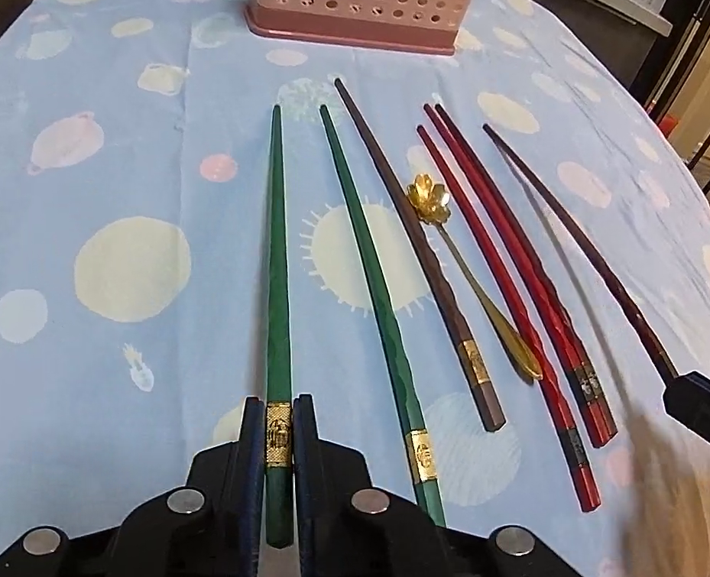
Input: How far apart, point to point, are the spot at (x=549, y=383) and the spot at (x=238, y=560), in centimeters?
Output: 17.2 cm.
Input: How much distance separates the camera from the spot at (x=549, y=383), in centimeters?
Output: 19.8 cm.
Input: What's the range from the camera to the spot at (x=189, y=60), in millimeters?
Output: 274 mm.
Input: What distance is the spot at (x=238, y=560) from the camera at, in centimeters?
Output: 6.2 cm.
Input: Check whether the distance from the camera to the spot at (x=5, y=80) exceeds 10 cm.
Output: Yes.
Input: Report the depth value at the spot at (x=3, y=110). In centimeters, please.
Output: 21.1 cm.
